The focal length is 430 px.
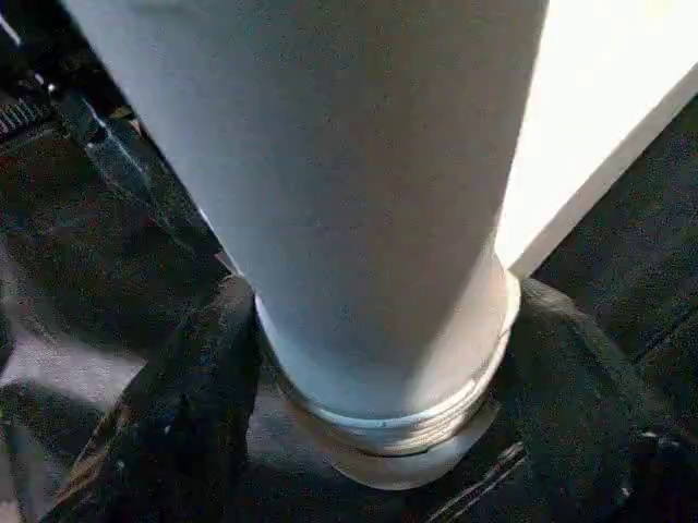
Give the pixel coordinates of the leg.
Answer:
(326, 163)

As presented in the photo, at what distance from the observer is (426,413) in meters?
0.085

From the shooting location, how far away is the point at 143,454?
0.193 feet

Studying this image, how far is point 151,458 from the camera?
59mm

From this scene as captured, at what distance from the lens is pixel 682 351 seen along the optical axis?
12.2cm

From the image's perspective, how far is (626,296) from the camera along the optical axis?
0.133 meters

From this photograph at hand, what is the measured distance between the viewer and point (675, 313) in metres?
0.128
